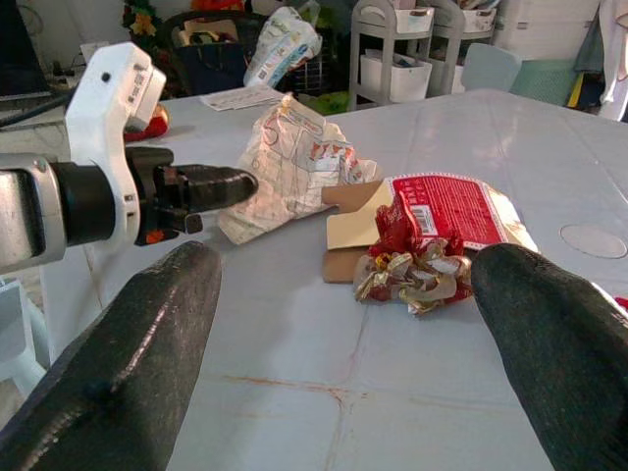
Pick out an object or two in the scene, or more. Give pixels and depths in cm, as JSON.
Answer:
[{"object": "foil wad", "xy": [413, 275], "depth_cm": 24.0}]

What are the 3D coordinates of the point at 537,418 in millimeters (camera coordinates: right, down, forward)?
(43, 36, 75)

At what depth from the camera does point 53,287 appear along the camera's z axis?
0.891ft

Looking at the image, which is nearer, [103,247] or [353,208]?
[103,247]

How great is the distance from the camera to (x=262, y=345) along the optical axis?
234 millimetres

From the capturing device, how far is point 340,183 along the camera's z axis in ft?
1.194

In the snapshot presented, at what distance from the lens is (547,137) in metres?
0.555

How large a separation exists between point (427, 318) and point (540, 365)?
0.183 m

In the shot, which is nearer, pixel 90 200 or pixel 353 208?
pixel 90 200

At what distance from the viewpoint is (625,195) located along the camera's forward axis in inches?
16.14

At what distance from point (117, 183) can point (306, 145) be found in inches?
7.16

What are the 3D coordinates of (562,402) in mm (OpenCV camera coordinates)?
(44, 30, 70)

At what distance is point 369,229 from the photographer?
29.6 centimetres

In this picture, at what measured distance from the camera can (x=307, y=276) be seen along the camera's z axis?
0.944 feet

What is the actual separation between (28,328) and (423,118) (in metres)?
0.925

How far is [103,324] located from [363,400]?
168mm

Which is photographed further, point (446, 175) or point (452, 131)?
point (452, 131)

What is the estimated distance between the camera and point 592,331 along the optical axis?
66 mm
